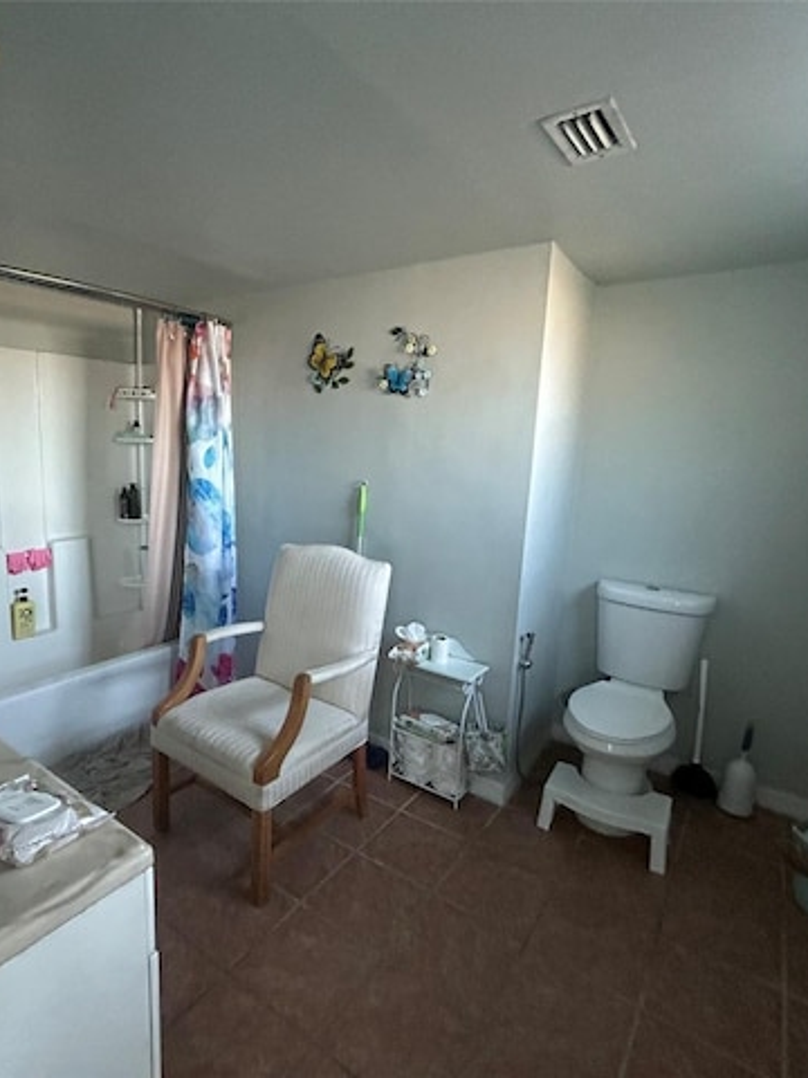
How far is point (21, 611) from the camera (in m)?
2.896
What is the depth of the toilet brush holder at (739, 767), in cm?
211.9
